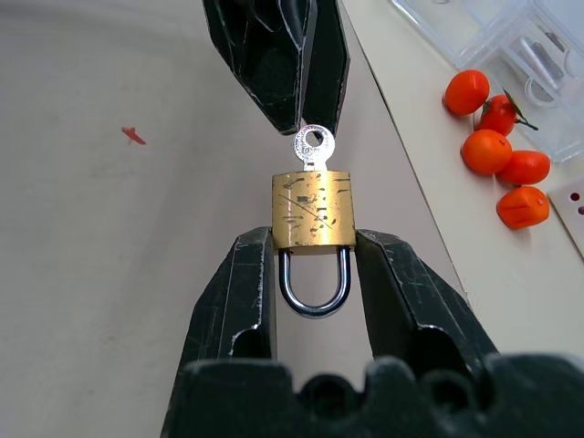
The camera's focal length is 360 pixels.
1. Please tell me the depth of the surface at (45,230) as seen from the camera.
176 mm
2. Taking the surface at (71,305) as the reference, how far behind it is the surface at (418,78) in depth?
196 mm
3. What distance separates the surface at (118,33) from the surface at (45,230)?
144 mm
